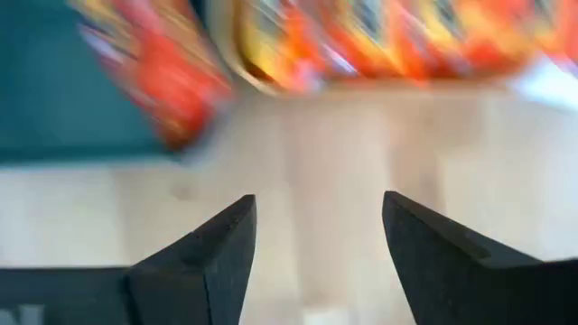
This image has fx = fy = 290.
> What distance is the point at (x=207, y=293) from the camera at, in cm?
About 6.2 centimetres.
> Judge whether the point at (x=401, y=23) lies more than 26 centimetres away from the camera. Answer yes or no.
No.
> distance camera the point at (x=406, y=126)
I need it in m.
About 0.258 metres.
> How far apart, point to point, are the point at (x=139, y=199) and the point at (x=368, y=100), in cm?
About 20.7 centimetres.
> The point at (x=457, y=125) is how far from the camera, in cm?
About 26.2 centimetres.
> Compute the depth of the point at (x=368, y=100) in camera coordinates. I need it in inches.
About 10.0 inches.
